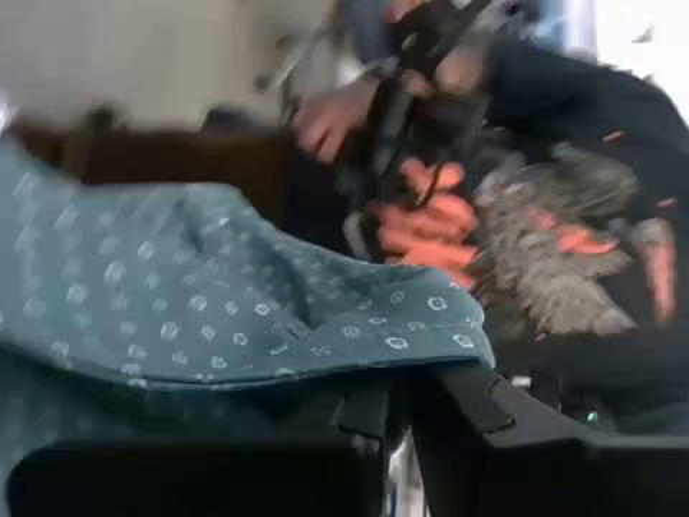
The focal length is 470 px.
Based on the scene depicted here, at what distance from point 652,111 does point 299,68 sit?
6.377ft

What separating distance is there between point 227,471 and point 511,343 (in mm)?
584

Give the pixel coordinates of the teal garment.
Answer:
(144, 300)

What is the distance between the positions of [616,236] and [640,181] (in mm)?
78

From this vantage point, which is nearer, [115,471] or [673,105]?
[115,471]

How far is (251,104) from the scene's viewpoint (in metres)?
2.089

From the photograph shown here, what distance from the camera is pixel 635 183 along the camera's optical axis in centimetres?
58.0

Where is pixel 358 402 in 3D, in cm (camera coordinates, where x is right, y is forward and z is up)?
(0.2, 6.6, -2.1)

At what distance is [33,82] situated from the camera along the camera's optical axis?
1160 millimetres

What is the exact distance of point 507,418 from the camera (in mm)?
61

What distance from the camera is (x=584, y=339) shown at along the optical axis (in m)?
0.563

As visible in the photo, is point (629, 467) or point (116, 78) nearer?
point (629, 467)

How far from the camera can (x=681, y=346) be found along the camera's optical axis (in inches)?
21.85

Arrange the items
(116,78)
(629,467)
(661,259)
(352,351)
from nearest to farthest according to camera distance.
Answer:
1. (629,467)
2. (352,351)
3. (661,259)
4. (116,78)

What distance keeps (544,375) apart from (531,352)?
32 millimetres

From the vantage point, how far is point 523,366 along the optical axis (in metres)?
0.568

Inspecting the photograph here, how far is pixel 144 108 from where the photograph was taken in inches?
59.05

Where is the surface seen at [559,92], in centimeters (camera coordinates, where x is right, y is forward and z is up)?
(28.2, 60.7, 21.8)
